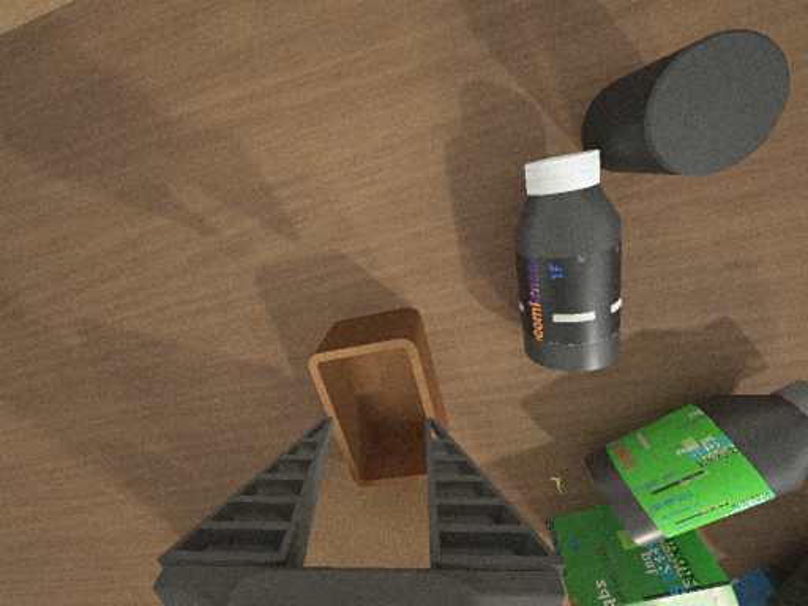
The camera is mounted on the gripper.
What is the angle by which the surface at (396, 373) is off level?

0°

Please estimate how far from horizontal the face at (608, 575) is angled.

90°

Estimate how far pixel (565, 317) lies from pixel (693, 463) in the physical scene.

0.11 m

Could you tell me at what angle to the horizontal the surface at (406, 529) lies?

90°

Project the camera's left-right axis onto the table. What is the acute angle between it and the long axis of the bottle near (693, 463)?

41°

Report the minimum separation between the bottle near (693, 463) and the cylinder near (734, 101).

0.13 m

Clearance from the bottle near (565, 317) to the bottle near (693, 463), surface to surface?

0.07 m

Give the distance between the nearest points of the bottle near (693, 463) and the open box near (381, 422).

0.09 m

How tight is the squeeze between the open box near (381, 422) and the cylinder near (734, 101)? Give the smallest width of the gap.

0.12 m

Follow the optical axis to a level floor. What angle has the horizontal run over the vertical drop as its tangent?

22°

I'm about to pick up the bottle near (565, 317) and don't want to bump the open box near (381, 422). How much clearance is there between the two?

0.05 m

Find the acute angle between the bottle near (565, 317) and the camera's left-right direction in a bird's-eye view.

78°

